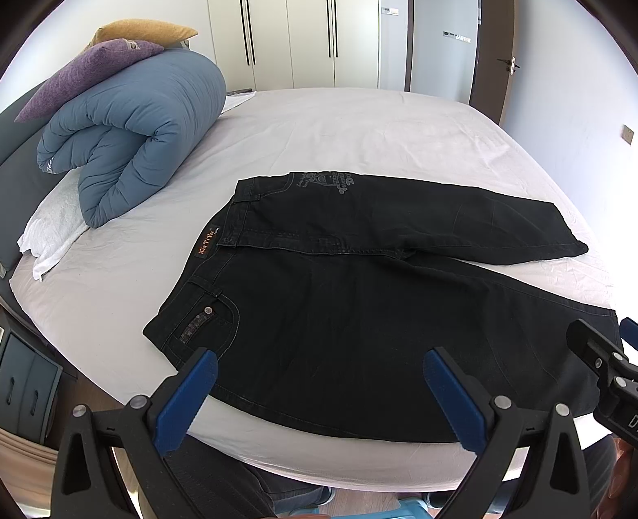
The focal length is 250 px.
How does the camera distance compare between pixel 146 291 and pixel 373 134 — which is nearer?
pixel 146 291

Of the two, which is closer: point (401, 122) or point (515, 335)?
point (515, 335)

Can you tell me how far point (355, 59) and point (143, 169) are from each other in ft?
6.666

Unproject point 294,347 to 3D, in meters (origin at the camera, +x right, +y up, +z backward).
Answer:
(-0.025, -0.090, -0.246)

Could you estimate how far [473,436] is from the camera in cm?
6.0

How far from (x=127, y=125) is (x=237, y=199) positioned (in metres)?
0.337

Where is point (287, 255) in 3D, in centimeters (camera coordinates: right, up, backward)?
(-4.1, 0.6, -32.8)

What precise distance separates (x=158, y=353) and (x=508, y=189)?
0.696 meters

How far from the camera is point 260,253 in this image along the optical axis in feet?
1.088

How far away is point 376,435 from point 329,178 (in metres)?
0.400

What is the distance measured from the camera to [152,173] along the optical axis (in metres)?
0.454

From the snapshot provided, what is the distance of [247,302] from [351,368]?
0.462 ft

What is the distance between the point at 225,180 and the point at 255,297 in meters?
0.318

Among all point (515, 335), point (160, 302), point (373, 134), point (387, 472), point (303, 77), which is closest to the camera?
point (387, 472)

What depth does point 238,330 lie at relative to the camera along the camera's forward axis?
0.855 ft

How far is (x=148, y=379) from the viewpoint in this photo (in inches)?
8.97

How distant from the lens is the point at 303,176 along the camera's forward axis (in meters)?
0.442

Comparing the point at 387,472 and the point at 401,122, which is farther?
the point at 401,122

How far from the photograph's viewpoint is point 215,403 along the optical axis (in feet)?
0.707

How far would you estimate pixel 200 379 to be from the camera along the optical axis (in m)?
0.088

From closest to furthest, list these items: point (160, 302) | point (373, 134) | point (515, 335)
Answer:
1. point (515, 335)
2. point (160, 302)
3. point (373, 134)

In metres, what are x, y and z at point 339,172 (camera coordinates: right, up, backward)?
(0.038, 0.163, -0.449)

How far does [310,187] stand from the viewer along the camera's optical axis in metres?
0.417
